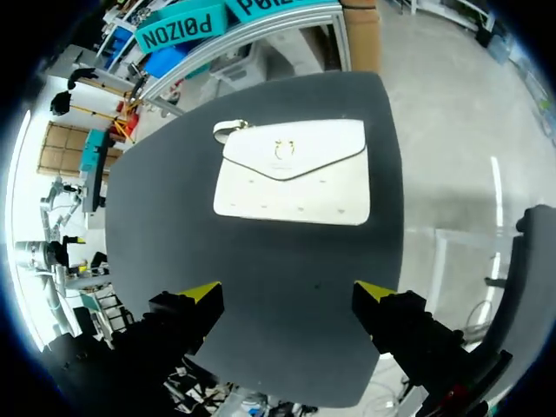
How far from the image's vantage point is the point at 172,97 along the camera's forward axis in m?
1.606

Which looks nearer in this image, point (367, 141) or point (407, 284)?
point (367, 141)

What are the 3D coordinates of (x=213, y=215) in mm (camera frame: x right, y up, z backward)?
(-137, 0, -320)

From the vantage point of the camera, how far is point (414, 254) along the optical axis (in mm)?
774

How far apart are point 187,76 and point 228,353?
249.3 cm

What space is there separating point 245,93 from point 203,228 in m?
0.287

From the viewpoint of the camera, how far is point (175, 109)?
2.679 ft

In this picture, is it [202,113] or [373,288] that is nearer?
[373,288]

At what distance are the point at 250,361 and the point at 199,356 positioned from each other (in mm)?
180

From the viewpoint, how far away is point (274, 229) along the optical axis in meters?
0.278

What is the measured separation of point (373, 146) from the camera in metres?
0.233

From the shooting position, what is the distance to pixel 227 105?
1.074 ft

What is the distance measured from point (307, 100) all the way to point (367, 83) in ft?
0.374

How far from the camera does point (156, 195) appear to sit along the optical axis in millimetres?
397

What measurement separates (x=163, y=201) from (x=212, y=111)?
0.245 m

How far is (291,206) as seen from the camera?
21.0cm

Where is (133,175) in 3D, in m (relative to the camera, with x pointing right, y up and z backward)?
(-0.548, 0.145, -0.471)

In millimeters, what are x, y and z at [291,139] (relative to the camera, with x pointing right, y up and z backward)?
(5, 93, -211)

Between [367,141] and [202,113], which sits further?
[202,113]

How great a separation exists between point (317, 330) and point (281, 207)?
0.657 feet

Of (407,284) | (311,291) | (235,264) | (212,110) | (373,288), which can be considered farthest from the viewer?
(407,284)

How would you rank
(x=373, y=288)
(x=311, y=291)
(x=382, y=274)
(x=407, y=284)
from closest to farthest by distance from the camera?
(x=373, y=288), (x=382, y=274), (x=311, y=291), (x=407, y=284)

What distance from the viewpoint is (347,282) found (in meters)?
0.237
